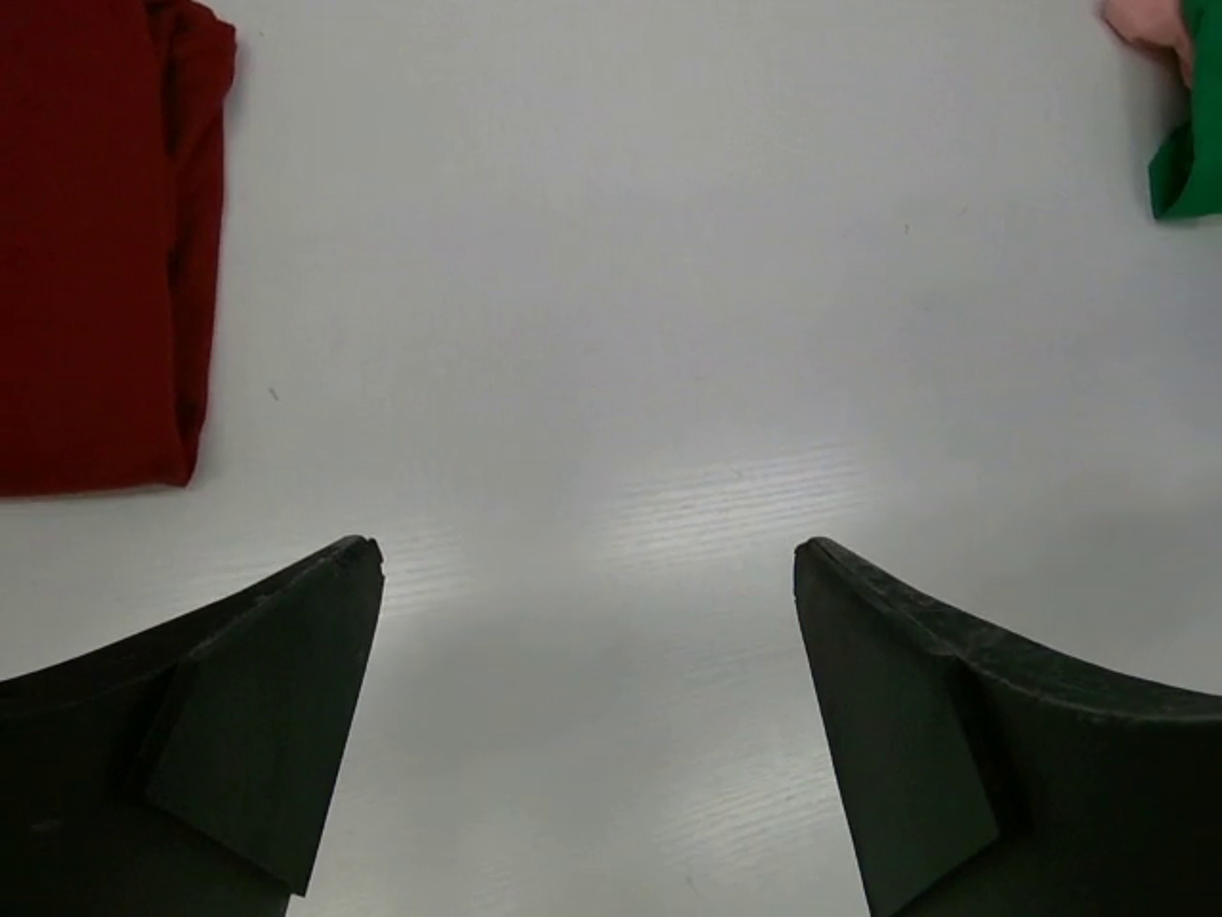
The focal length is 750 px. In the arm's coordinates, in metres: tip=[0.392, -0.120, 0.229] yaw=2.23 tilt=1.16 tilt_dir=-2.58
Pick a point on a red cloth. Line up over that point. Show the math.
Red cloth: at (111, 85)
Where the gripper would land: (508, 616)
Offset right in the picture ≈ -0.181 m
Offset up in the picture ≈ 0.219 m
Picture right, in the arm's axes = (cos(yaw), sin(yaw)) = (cos(2.23), sin(2.23)) = (-0.612, 0.790)
Picture up, in the arm's axes = (-sin(yaw), cos(yaw)) = (-0.790, -0.612)
Move = offset right · picture right + offset up · picture up = -0.181 · (-0.612, 0.790) + 0.219 · (-0.790, -0.612) = (-0.062, -0.277) m
Target = tip + move = (0.392, -0.120) + (-0.062, -0.277) = (0.330, -0.397) m
Length of the move = √((-0.062)² + (-0.277)²) = 0.284 m
Lined up before the move (within 0.02 m)? 0.284 ≥ 0.02, so no
